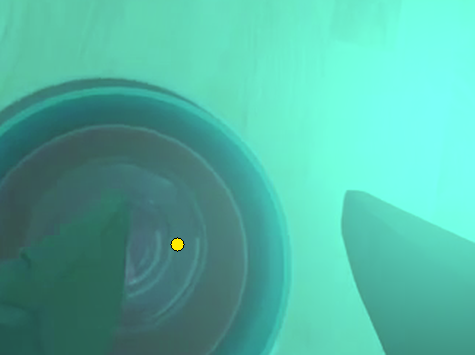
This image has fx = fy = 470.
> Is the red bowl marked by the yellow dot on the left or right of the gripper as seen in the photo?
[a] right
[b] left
[b]
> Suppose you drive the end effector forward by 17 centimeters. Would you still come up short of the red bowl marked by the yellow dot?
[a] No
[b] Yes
[a]
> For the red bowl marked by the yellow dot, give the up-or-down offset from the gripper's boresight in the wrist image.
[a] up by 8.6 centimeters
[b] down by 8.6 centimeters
[b]
